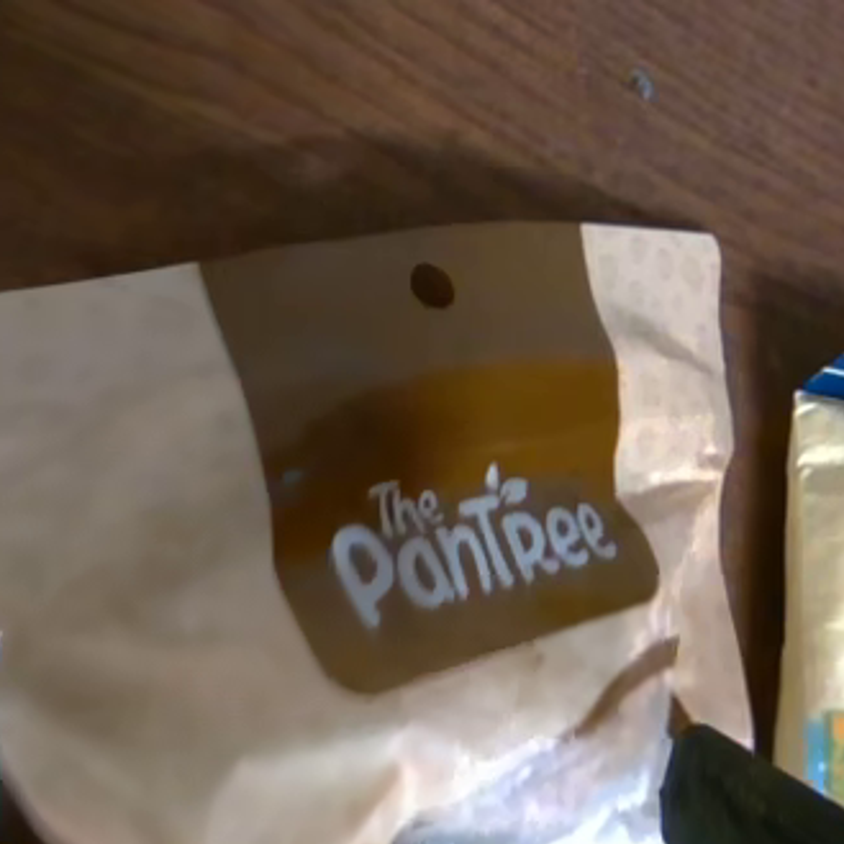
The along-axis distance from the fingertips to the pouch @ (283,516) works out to 0.029 m.
